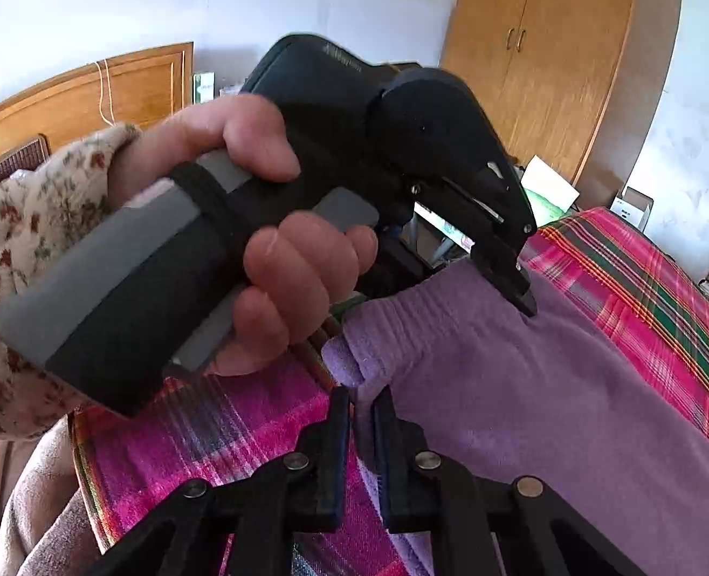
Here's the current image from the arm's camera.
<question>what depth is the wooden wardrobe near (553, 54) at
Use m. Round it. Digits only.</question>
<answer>0.76</answer>
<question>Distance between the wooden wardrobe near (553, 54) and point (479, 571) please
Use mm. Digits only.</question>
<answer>1280</answer>
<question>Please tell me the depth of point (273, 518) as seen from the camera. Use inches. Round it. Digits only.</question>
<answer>2</answer>
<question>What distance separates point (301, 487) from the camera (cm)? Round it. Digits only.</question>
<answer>7</answer>
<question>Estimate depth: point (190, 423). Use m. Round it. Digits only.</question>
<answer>0.12</answer>
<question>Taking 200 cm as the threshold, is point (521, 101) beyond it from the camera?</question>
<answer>No.</answer>
